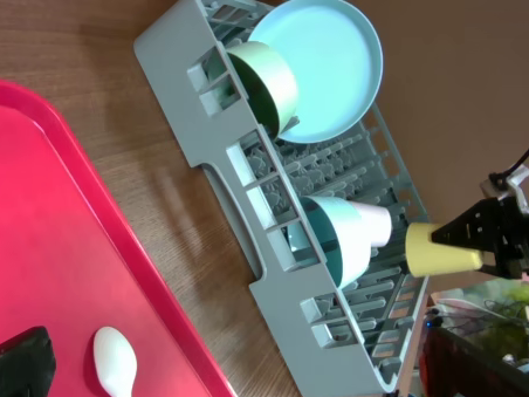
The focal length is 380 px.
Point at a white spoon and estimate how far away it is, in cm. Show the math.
Location: (114, 350)
Opposite edges: (97, 374), (135, 374)
Apparent size = 135 - 97 = 38 px
True size: about 2.8 cm
Distance = focal length * true size / apparent size = 380 * 2.8 / 38 = 28.0 cm
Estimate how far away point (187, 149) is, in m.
0.438
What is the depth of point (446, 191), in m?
0.779
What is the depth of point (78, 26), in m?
0.390
